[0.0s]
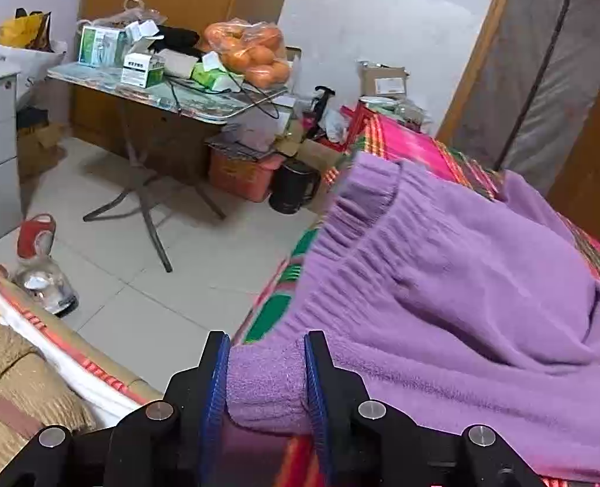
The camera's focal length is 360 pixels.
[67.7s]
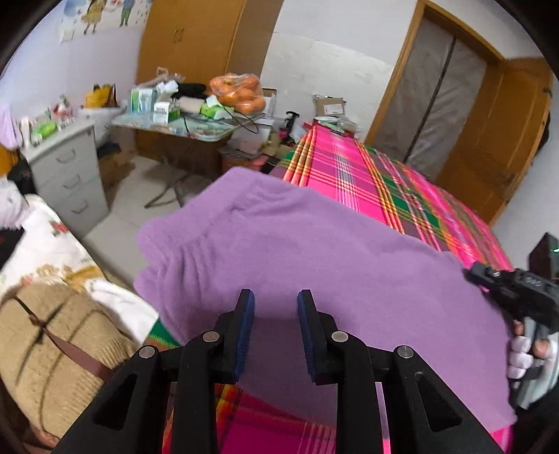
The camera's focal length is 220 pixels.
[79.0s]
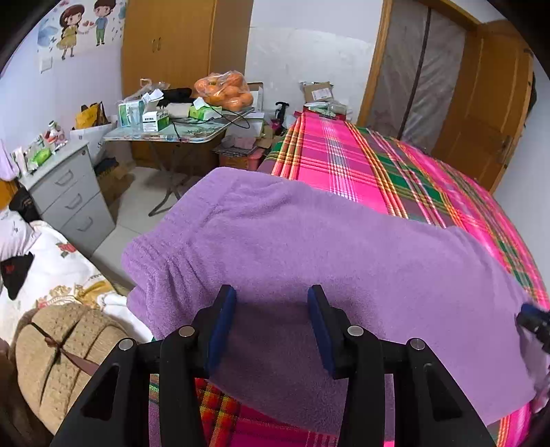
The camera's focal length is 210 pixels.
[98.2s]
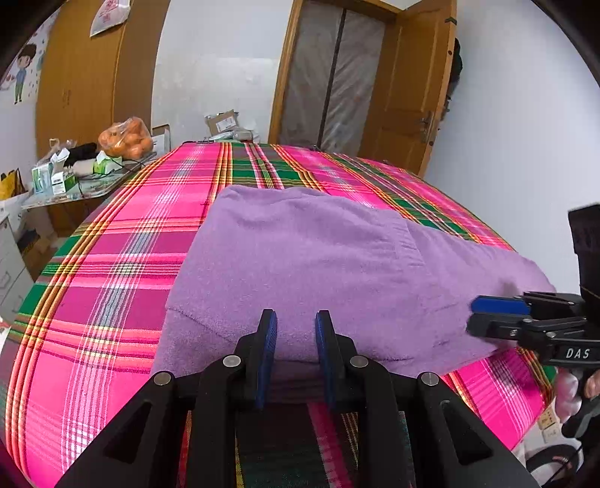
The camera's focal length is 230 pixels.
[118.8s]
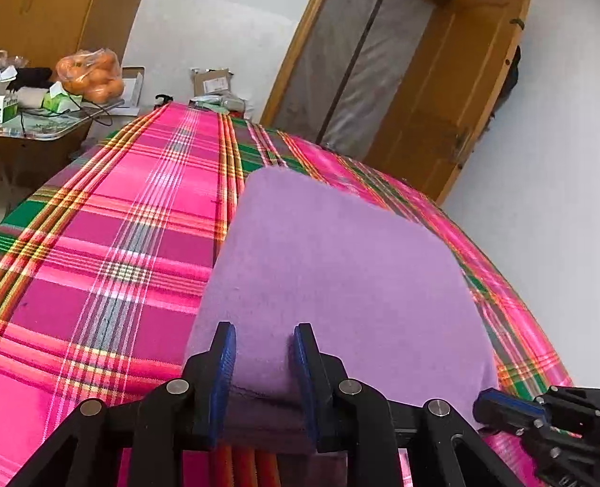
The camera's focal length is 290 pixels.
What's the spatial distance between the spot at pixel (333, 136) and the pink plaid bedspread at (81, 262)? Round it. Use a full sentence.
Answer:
From the spot at pixel (333, 136) to the pink plaid bedspread at (81, 262) it is 83 in.
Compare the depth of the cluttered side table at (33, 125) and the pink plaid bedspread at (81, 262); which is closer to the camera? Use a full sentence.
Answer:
When the cluttered side table at (33, 125) and the pink plaid bedspread at (81, 262) are compared by distance to the camera, the closer is the pink plaid bedspread.
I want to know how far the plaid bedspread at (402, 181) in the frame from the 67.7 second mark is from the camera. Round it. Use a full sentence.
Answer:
Relative to the camera, the plaid bedspread at (402, 181) in the frame from the 67.7 second mark sits at a depth of 16 in.
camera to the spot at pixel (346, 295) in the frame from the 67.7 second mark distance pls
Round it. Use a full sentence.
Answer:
From where the picture was taken, the spot at pixel (346, 295) in the frame from the 67.7 second mark is about 6 in away.
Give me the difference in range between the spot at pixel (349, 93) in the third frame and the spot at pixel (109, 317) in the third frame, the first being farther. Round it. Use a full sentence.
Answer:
With the spot at pixel (109, 317) in the third frame set to zero depth, the spot at pixel (349, 93) in the third frame sits at 37 in.
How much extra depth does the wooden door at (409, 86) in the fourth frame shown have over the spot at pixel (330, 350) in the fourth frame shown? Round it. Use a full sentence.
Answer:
Relative to the camera, the wooden door at (409, 86) in the fourth frame shown is deeper than the spot at pixel (330, 350) in the fourth frame shown by 38 in.
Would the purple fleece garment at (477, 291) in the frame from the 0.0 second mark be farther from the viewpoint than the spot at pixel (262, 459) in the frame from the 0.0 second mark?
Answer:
Yes
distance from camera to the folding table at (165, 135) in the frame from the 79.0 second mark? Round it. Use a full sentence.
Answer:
The camera is separated from the folding table at (165, 135) in the frame from the 79.0 second mark by 25 in.
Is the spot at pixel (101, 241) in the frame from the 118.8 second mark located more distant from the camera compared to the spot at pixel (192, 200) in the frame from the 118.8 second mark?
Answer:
No
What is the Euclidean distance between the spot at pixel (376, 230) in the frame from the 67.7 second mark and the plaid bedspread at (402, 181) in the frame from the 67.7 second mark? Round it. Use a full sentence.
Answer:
The Euclidean distance from the spot at pixel (376, 230) in the frame from the 67.7 second mark to the plaid bedspread at (402, 181) in the frame from the 67.7 second mark measures 12 in.
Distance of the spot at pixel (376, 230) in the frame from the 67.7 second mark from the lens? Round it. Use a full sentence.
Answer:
The range from the camera to the spot at pixel (376, 230) in the frame from the 67.7 second mark is 7 in.
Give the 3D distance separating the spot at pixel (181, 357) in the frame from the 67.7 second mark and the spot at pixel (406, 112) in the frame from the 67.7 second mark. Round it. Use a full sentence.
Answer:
The spot at pixel (406, 112) in the frame from the 67.7 second mark lies at a distance from the spot at pixel (181, 357) in the frame from the 67.7 second mark of about 82 in.
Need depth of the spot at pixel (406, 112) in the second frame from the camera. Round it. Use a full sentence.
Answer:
In camera coordinates, the spot at pixel (406, 112) in the second frame has a depth of 54 in.
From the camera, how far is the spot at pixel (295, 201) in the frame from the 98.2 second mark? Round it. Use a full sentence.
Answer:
The camera sees the spot at pixel (295, 201) in the frame from the 98.2 second mark at a depth of 8 in.
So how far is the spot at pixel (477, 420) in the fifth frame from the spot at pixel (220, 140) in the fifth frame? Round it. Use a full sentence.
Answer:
As the crow flies, the spot at pixel (477, 420) in the fifth frame to the spot at pixel (220, 140) in the fifth frame is 19 in.
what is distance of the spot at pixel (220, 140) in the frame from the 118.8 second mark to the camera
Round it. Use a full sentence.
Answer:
The distance between the lens and the spot at pixel (220, 140) in the frame from the 118.8 second mark is 17 in.
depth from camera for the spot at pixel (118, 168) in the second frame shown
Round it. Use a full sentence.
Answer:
Judging by eye, the spot at pixel (118, 168) in the second frame shown is 44 in from the camera.
